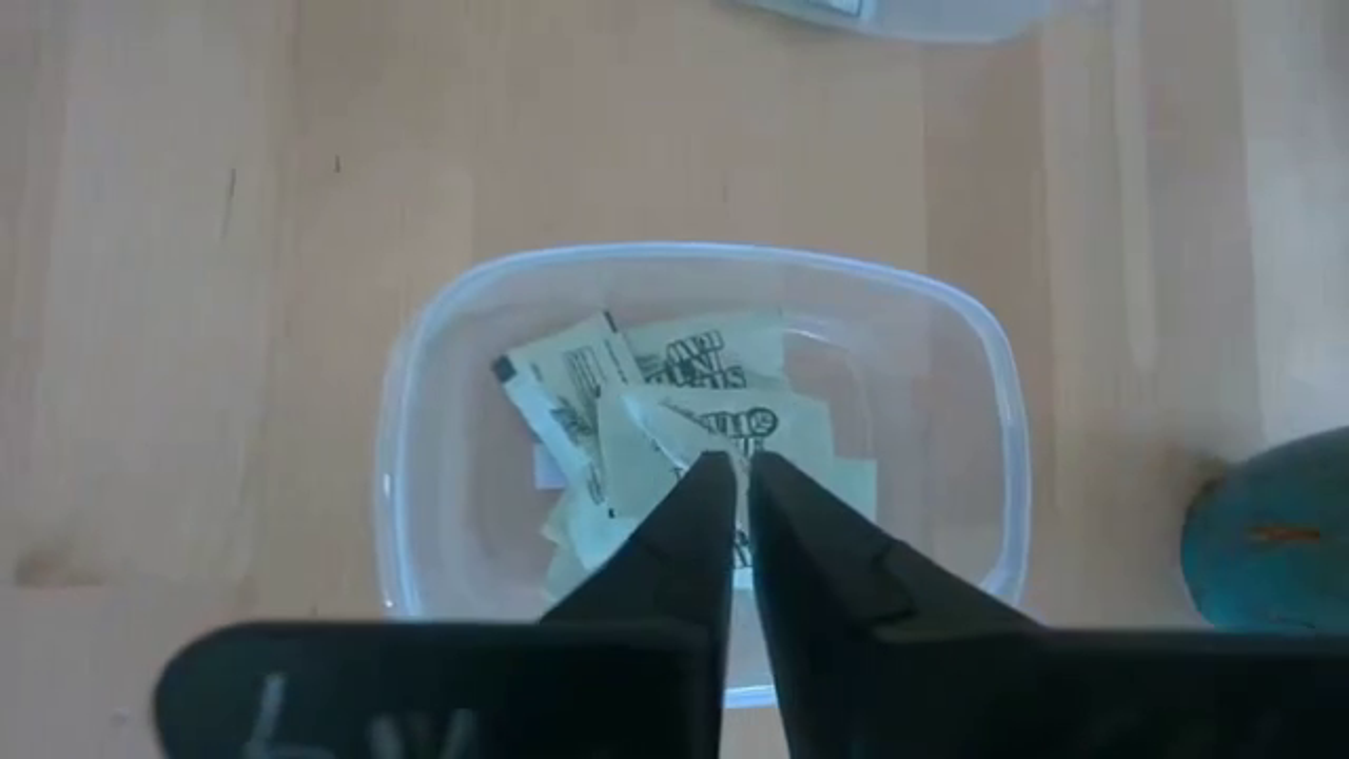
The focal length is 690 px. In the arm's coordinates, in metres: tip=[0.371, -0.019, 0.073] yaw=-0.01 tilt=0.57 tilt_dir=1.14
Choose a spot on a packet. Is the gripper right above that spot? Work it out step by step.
Packet: pixel (671, 431)
Where the gripper would land: (637, 490)
Error right in the picture ≈ 0.002 m
Error up in the picture ≈ 0.014 m
Picture right, in the arm's axes = (cos(yaw), sin(yaw)) = (cos(-0.01), sin(-0.01)) = (1.000, -0.010)
Picture up, in the arm's axes = (-sin(yaw), cos(yaw)) = (0.010, 1.000)
Move = error right × picture right + error up × picture up = 0.002 × (1.000, -0.010) + 0.014 × (0.010, 1.000) = (0.002, 0.014) m
Goal = tip + move = (0.371, -0.019) + (0.002, 0.014) = (0.373, -0.005) m
Distance to move = √(0.002² + 0.014²) = 0.014 m
Lined up (within 0.02 m)? 0.014 < 0.02, so yes
